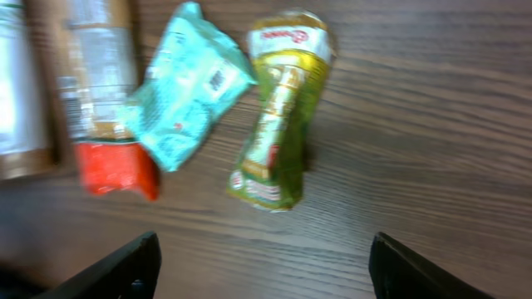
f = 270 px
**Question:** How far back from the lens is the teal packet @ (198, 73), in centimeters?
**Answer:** About 21 cm.

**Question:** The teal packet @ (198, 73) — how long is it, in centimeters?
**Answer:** Estimated 11 cm.

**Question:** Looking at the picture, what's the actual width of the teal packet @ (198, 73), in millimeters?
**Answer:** Just about 72 mm.

